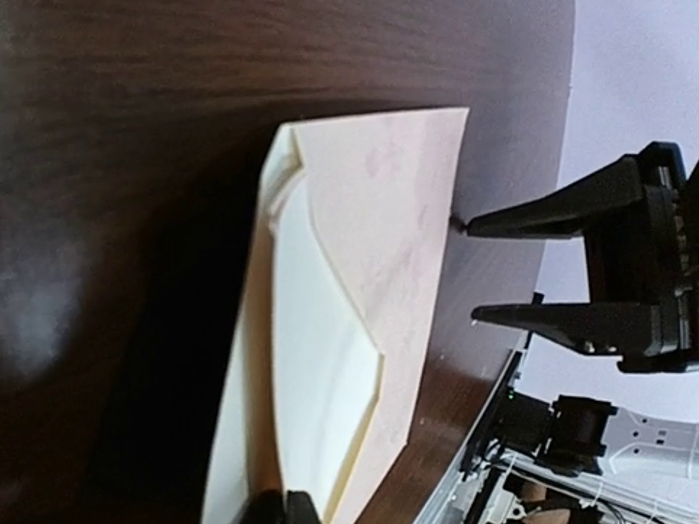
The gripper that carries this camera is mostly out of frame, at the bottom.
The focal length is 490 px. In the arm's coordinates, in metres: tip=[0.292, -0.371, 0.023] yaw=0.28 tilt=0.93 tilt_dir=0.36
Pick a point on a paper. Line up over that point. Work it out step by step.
Paper: at (371, 174)
Going straight down, the gripper lands at: (223, 476)
Error right in the image ≈ 0.053 m
Error up in the image ≈ 0.060 m
Image right, in the arm's axes = (cos(yaw), sin(yaw)) = (cos(0.28), sin(0.28)) = (0.961, 0.276)
Image up, in the arm's axes = (-sin(yaw), cos(yaw)) = (-0.276, 0.961)
Move = error right × image right + error up × image up = 0.053 × (0.961, 0.276) + 0.060 × (-0.276, 0.961) = (0.034, 0.072) m
Goal = tip + move = (0.292, -0.371) + (0.034, 0.072) = (0.326, -0.299) m
Distance to move = √(0.034² + 0.072²) = 0.080 m
Lined up before moving (within 0.02 m)? 0.080 ≥ 0.02, so no
